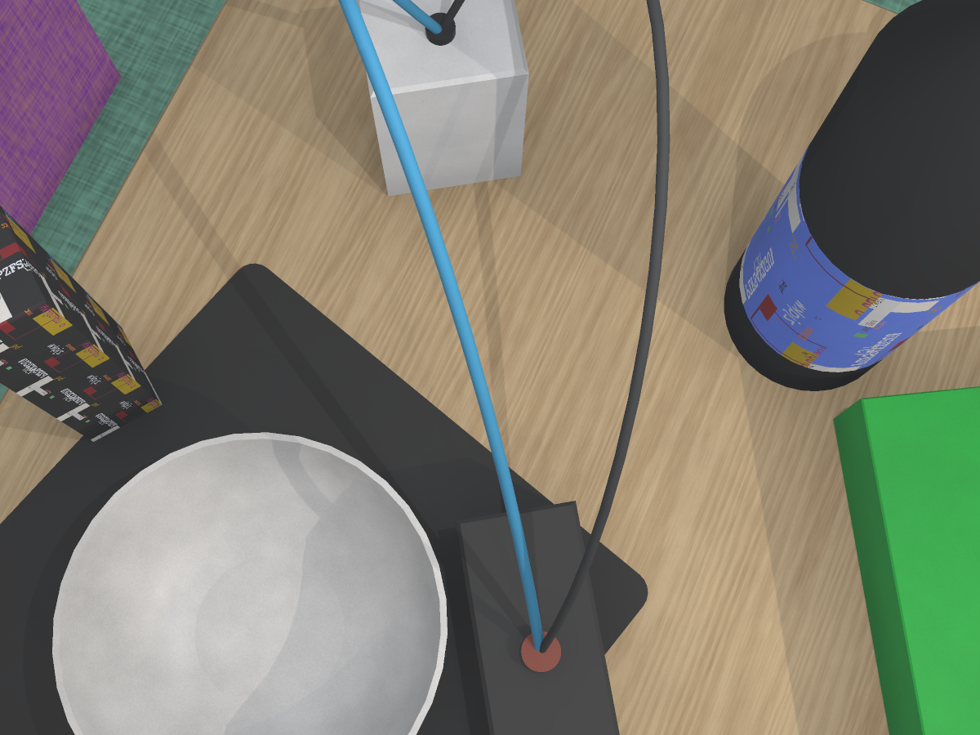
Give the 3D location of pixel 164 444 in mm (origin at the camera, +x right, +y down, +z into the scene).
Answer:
(-164, 39, 619)

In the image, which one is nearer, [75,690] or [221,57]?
[75,690]

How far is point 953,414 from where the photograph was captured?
22.73 inches

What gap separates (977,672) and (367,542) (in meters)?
0.28

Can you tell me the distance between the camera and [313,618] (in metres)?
0.59

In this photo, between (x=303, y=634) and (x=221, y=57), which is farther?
(x=221, y=57)

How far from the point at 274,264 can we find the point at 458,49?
164mm

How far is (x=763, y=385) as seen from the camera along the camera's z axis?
2.067ft

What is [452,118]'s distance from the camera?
576 millimetres

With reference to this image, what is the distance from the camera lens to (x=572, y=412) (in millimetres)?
625

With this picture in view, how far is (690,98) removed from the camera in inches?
26.37

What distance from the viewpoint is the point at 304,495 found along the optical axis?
592mm

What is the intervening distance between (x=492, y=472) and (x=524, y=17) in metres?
0.26

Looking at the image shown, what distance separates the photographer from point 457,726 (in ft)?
1.92

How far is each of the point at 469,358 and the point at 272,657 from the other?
0.820 ft

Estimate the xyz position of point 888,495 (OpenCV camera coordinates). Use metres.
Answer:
(0.184, 0.059, 0.567)

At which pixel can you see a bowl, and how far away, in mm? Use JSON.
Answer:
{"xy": [251, 599], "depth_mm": 596}

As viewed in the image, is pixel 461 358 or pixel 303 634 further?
pixel 461 358
